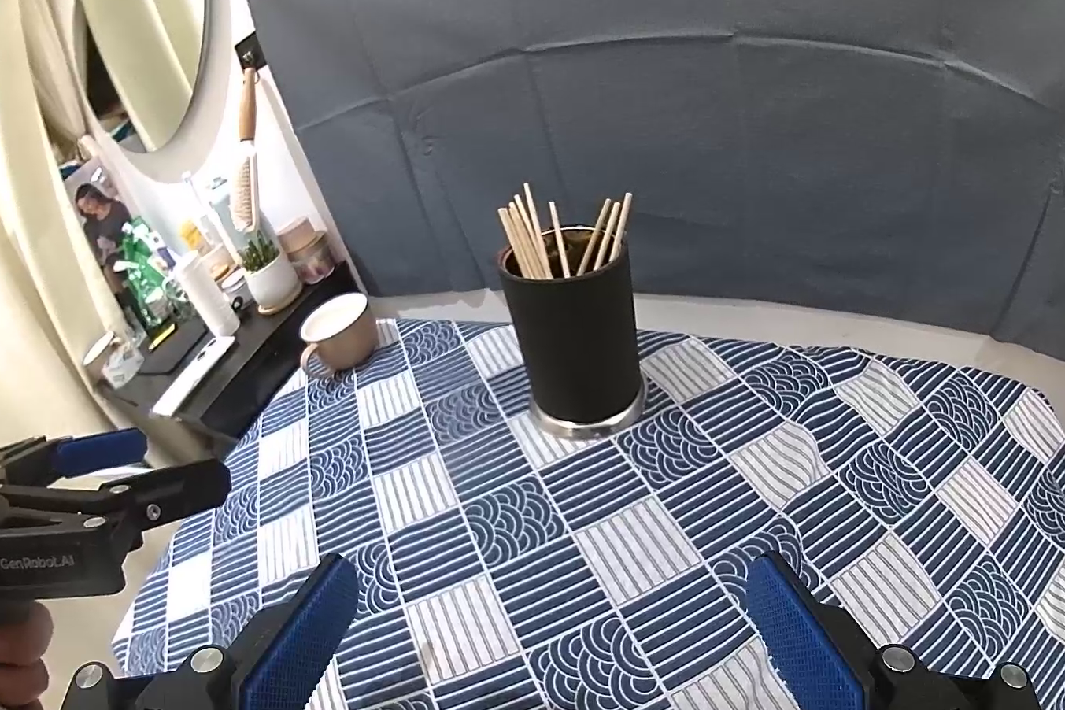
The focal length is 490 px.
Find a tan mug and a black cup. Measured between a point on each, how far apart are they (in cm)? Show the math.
Tan mug: at (339, 330), depth ≈ 55.1 cm
Black cup: at (575, 326), depth ≈ 36.6 cm
Gap in the image plane ≈ 27.9 cm
Depth gap = 55.1 - 36.6 = 18.5 cm
Distance = sqrt(gap in the image plane^2 + depth gap^2) = sqrt(27.9^2 + 18.5^2) = 33.5 cm
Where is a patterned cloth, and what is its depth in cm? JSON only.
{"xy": [549, 706], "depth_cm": 28.6}
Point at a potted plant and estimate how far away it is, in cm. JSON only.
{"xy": [273, 283], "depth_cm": 62.1}
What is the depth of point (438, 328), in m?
0.61
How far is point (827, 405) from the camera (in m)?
0.41
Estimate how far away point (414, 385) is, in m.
0.55
